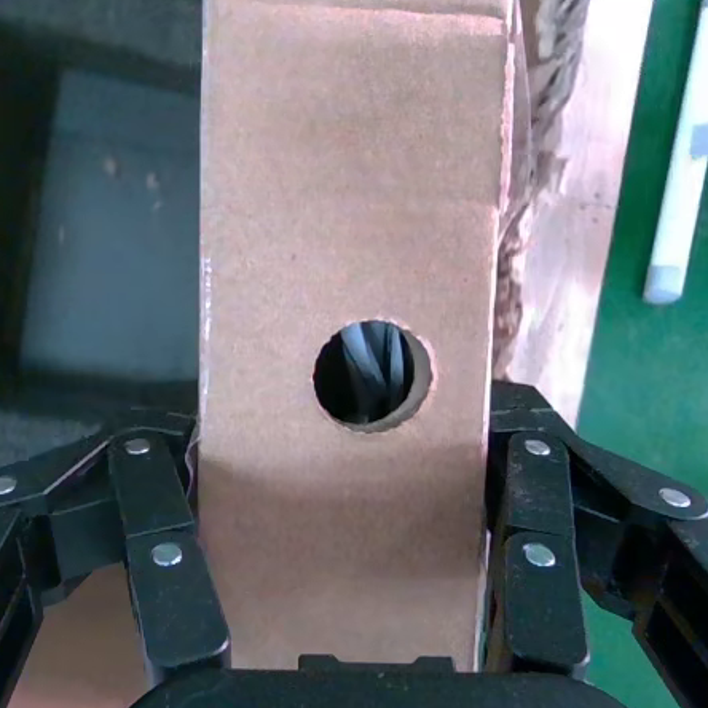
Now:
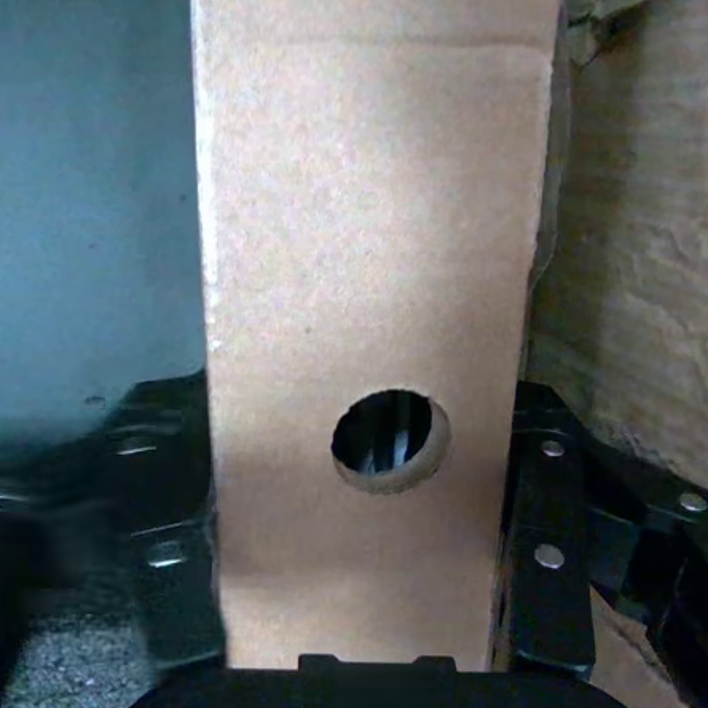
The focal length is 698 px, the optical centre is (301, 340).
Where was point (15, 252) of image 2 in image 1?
[155, 280]
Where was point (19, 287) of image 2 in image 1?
[152, 298]
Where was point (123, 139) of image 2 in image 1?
hidden
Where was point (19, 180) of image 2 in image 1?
[168, 246]
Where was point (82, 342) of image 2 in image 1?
[175, 332]
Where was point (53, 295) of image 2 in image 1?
[168, 305]
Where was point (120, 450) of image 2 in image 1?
on the gripper
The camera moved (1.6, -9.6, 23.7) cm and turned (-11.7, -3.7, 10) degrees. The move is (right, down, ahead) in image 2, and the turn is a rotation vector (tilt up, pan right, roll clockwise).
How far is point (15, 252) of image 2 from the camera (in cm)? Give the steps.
In image 1: (155, 280)
Lens distortion: small
Without the rotation = (155, 280) rotated by (11.7, 3.7, -10) degrees = (176, 158)
Shift in x = 176 - 15 = 161 px
Pixels from centre = 176 - 301 = -125 px
Depth = (focal length * move right - pixels from centre * move ahead) / shift = (698 * 1.6 - (-125) * 23.7) / 161 = (1116.8 - (-2962.5)) / 161 = 4079.3 / 161 = 25.3 cm
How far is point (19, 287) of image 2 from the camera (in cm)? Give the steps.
In image 1: (152, 298)
Lens distortion: small
Without the rotation = (152, 298) rotated by (11.7, 3.7, -10) degrees = (177, 177)
Shift in x = 177 - 19 = 158 px
Pixels from centre = 177 - 301 = -124 px
Depth = (focal length * move right - pixels from centre * move ahead) / shift = (698 * 1.6 - (-124) * 23.7) / 158 = (1116.8 - (-2938.8)) / 158 = 4055.6 / 158 = 25.7 cm
